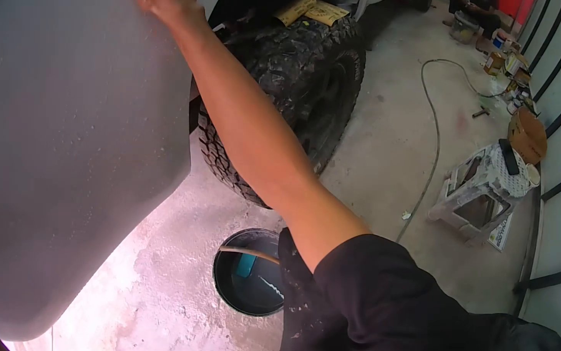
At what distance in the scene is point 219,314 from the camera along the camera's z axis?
1.003 m

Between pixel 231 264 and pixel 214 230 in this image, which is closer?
pixel 231 264

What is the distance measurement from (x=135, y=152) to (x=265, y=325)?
990mm

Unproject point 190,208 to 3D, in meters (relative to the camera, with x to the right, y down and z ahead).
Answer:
(-0.517, 0.183, 1.278)

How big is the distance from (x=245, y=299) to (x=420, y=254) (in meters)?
0.802

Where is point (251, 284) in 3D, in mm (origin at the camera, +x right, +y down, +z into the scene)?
(-129, 456, 918)

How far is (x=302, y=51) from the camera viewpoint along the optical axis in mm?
525

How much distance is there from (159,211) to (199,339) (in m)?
0.761

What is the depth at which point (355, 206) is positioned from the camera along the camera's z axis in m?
1.194

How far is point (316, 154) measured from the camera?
3.679 feet

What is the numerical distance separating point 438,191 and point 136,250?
6.010ft

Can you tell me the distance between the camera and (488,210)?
1.000 metres

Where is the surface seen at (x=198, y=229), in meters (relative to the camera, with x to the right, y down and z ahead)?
(-0.451, 0.290, 1.218)

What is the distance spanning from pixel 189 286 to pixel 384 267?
1172 millimetres

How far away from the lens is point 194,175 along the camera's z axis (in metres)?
1.348

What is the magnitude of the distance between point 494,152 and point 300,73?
2.861ft

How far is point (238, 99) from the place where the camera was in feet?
0.774

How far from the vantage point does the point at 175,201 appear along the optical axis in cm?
130.9

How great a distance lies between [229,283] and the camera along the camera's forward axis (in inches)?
35.46
